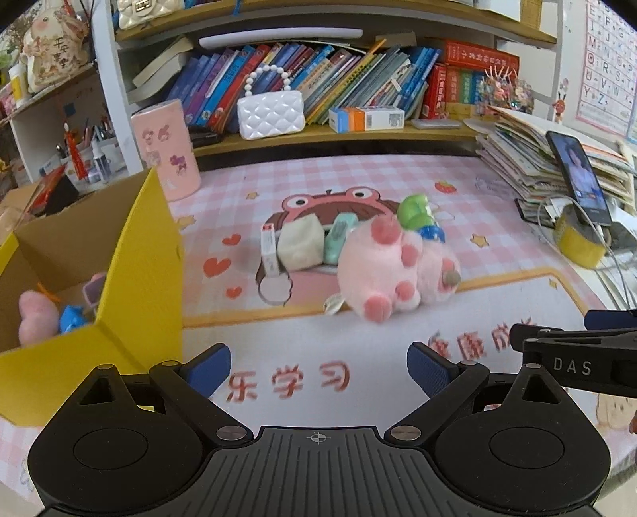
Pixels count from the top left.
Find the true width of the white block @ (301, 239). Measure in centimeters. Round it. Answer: 5 centimeters.
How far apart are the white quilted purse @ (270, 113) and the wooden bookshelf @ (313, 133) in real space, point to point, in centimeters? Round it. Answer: 9 centimeters.
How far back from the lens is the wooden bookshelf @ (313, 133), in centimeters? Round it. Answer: 52 centimeters.
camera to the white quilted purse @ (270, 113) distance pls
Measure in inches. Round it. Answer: 19 inches.
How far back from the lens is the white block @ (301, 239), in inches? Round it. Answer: 12 inches.
